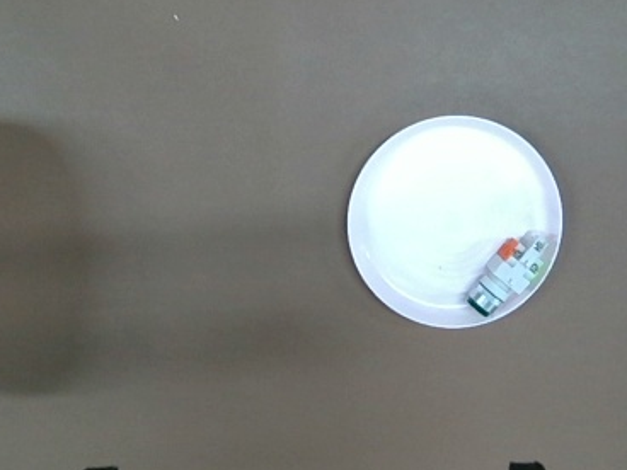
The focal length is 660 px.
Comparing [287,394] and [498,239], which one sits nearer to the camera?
[498,239]

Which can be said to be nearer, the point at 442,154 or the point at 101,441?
the point at 442,154

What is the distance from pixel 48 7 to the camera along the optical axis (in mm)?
586

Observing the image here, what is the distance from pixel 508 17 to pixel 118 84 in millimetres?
342

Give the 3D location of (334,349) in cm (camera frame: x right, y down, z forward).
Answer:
(2.0, 10.5, 60.4)

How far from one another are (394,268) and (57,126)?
0.325 m

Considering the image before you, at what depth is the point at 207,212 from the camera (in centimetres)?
59.8

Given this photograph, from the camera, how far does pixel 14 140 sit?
1.987 ft

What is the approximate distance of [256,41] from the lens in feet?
1.877

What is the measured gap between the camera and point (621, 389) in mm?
583

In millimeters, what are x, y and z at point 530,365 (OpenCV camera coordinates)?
(198, 119, 588)

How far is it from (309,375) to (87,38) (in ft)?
1.174

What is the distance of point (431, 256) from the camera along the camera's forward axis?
1.907 ft

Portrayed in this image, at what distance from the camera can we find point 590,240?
22.34 inches

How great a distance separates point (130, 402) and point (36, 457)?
0.111m

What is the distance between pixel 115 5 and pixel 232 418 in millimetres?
384

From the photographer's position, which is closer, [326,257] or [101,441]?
[326,257]

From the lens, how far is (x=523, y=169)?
55.9 cm

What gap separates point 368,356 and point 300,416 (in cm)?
8.6

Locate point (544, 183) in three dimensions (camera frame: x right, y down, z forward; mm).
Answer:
(198, -45, 553)

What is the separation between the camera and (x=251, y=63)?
1.888 feet
